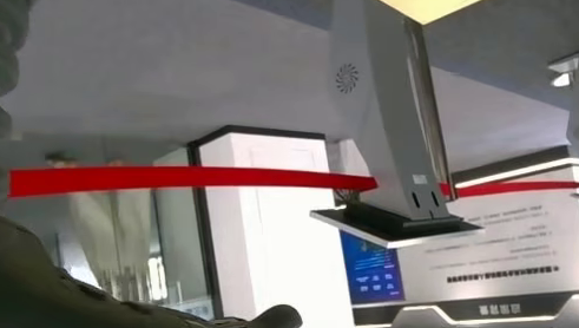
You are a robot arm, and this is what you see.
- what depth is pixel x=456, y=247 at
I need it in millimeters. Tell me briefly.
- The distance from the camera to pixel x=456, y=247 is 8262 millimeters.
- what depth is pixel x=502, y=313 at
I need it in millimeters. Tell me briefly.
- The distance from the camera to pixel x=502, y=313 is 7650 millimeters.
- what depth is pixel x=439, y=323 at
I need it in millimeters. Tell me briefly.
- The distance from the camera to pixel x=439, y=323 is 8427 millimeters.
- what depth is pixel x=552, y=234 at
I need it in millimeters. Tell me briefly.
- The distance from the camera to pixel x=552, y=234 is 7226 millimeters.
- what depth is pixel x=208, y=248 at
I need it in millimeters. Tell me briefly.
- The distance from the camera to pixel x=208, y=248 is 3923 millimeters.
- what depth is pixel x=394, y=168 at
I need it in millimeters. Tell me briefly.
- The distance from the camera to pixel x=394, y=168 is 1446 millimeters.
